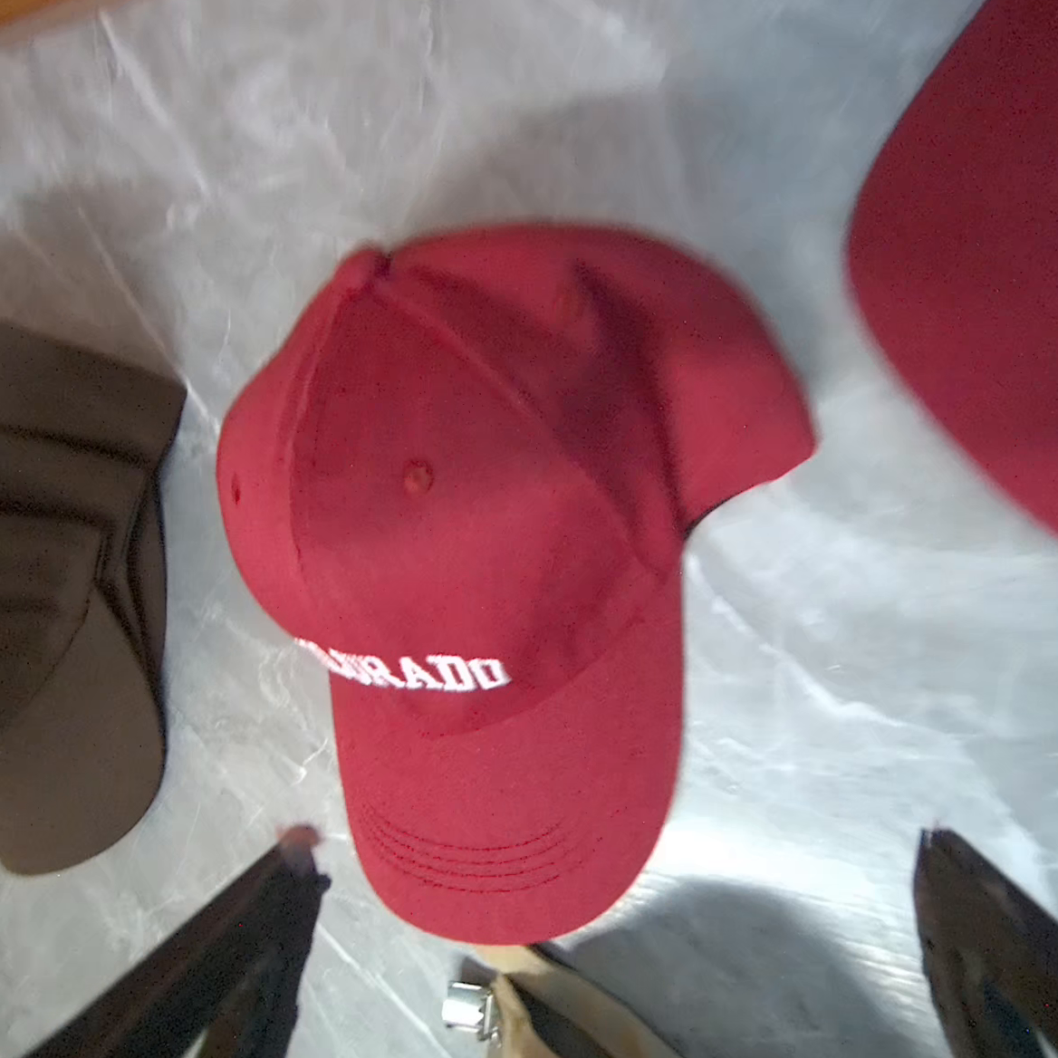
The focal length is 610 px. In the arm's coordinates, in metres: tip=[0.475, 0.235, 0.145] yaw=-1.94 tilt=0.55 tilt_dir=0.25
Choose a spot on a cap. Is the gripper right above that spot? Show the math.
Cap: pixel (518, 395)
Where the gripper would land: (745, 665)
Error right in the image ≈ -0.046 m
Error up in the image ≈ 0.080 m
Image right, in the arm's axes = (cos(yaw), sin(yaw)) = (cos(-1.94), sin(-1.94)) = (-0.361, -0.933)
Image up, in the arm's axes = (-sin(yaw), cos(yaw)) = (0.933, -0.361)
Move = error right × image right + error up × image up = -0.046 × (-0.361, -0.933) + 0.080 × (0.933, -0.361) = (0.091, 0.014) m
Goal = tip + move = (0.475, 0.235) + (0.091, 0.014) = (0.566, 0.249) m
Distance to move = √(0.091² + 0.014²) = 0.092 m
Lined up (within 0.02 m)? 0.092 ≥ 0.02, so no
